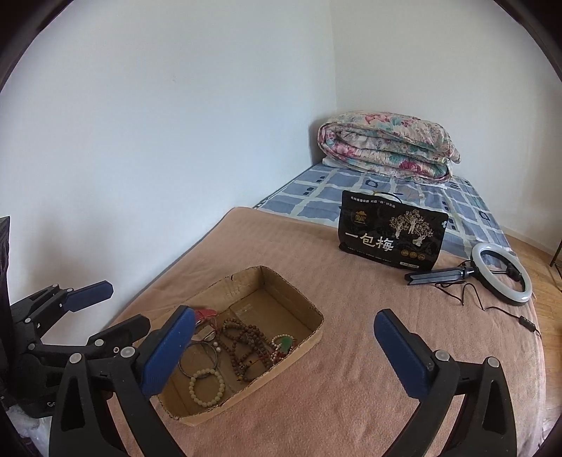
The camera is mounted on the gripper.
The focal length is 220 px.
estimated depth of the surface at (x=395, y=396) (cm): 23
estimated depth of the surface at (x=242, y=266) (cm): 48
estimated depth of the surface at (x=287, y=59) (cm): 66
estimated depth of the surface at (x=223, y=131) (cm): 54
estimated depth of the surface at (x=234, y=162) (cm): 62
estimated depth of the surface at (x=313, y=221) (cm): 63
